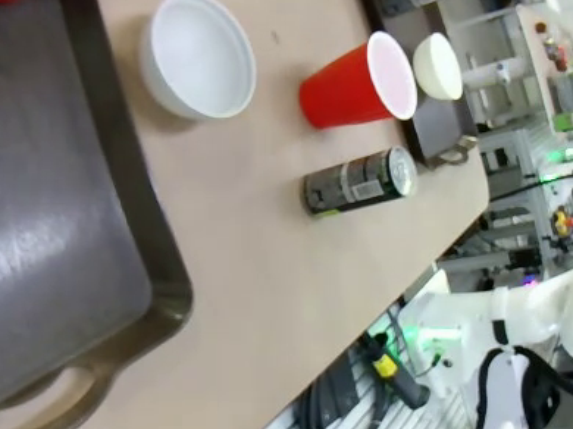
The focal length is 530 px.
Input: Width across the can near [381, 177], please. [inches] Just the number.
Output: 1.8
